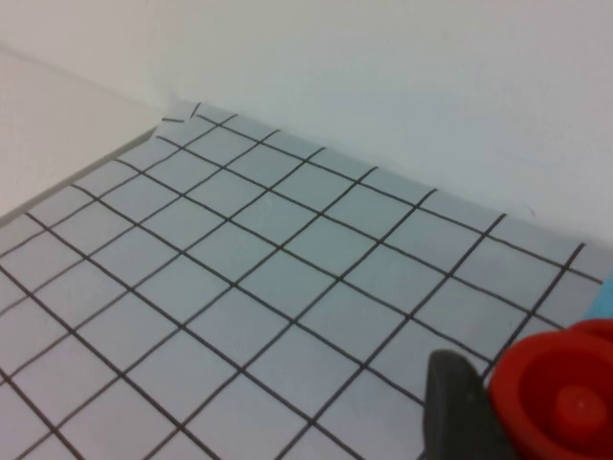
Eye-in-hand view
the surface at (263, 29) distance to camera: 0.387 m.
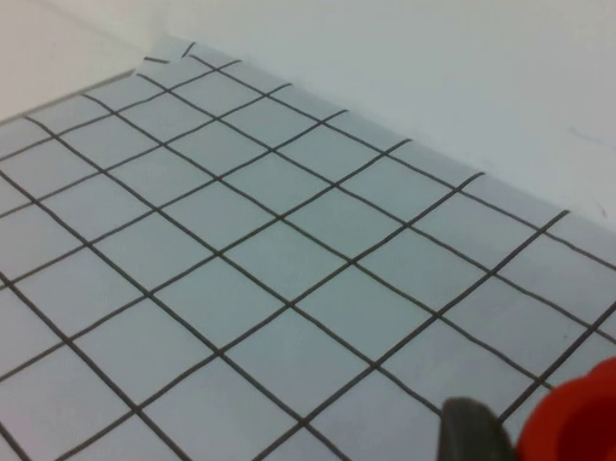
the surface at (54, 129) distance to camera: 0.411 m.
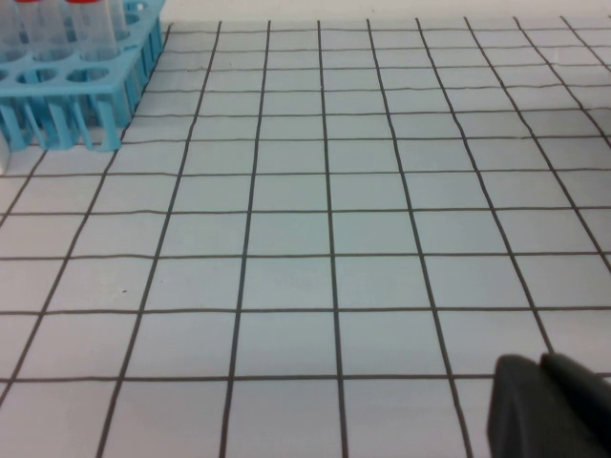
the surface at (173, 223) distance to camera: 0.335 m.
